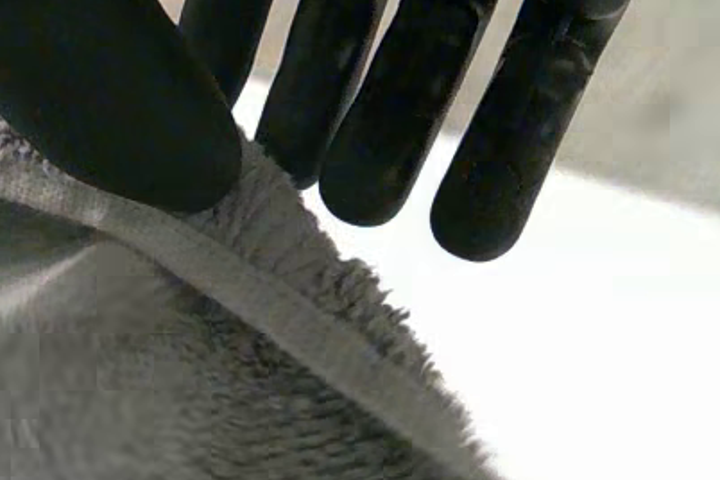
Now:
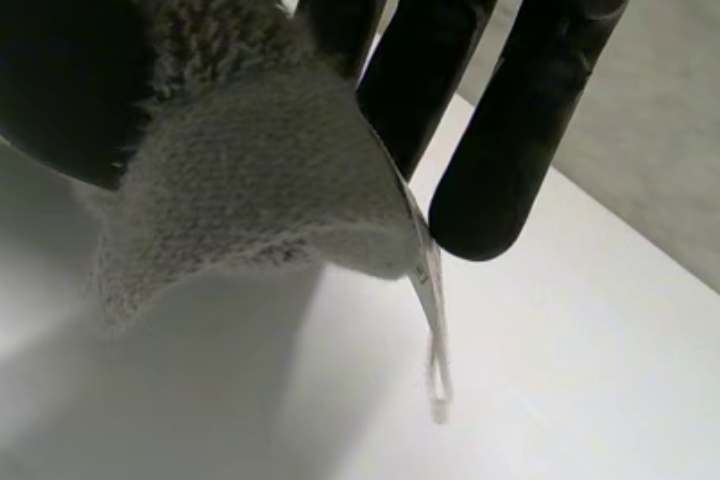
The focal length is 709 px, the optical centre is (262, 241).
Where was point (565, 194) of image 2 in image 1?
out of view
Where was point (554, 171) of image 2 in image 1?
out of view
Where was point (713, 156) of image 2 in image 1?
out of view
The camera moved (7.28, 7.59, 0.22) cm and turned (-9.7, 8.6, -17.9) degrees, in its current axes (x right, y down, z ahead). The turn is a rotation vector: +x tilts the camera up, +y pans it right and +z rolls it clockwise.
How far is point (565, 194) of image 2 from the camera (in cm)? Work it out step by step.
Match in image 1: out of view, so can't triangulate
Depth ≈ 57.5 cm
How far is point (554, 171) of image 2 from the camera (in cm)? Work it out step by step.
Match in image 1: out of view, so can't triangulate
Depth ≈ 60.4 cm
